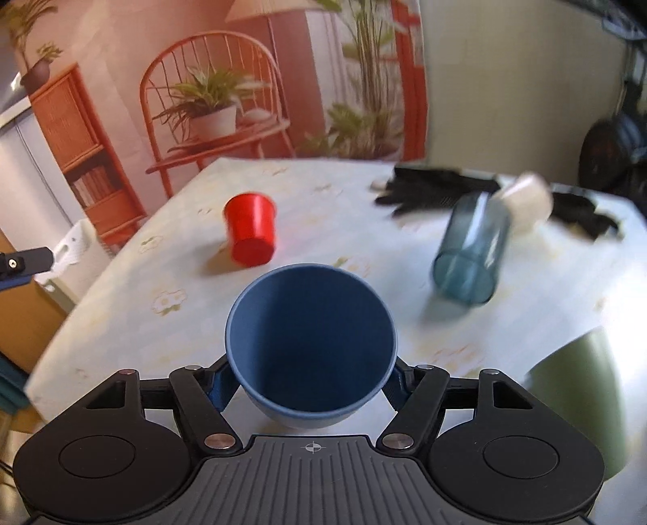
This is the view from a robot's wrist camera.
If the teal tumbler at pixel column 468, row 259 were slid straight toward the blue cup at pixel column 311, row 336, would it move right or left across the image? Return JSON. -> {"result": "left"}
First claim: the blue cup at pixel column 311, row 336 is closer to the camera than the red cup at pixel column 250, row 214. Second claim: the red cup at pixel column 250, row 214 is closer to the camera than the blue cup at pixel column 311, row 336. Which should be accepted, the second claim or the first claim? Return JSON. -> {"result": "the first claim"}
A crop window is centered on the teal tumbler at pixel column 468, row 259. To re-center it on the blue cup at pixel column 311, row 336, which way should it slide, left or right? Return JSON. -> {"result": "left"}
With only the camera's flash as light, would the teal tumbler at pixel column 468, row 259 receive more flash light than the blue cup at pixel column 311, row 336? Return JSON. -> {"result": "no"}
